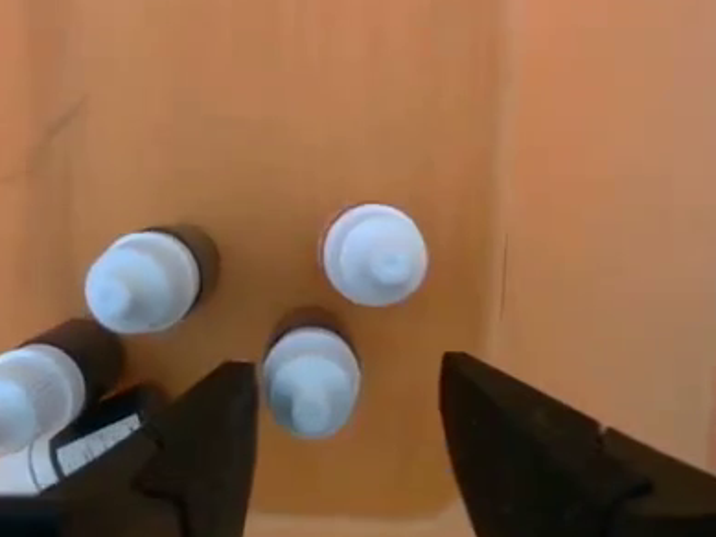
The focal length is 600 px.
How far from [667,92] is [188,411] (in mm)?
119

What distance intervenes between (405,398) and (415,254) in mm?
46

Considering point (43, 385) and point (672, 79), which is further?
point (672, 79)

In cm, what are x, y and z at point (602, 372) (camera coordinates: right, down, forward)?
(5.4, 2.3, 13.9)

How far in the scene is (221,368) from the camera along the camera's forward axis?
0.09 metres

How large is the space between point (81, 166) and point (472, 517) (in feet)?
0.34

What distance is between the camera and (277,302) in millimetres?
132

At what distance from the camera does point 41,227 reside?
0.411 feet

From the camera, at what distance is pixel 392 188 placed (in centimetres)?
13.1

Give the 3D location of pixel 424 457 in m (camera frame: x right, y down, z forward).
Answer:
(0.015, 0.043, 0.138)

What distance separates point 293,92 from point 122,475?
0.09 m

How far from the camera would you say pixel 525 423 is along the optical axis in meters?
0.08

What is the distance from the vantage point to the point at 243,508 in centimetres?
8.7

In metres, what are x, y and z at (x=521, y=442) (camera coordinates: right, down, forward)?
(0.021, 0.022, 0.079)

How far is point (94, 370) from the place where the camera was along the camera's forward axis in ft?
0.38

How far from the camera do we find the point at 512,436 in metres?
0.08

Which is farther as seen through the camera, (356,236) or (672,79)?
(672,79)

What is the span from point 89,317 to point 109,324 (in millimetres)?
31

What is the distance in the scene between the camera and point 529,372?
0.14 metres

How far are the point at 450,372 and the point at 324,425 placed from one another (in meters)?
0.02
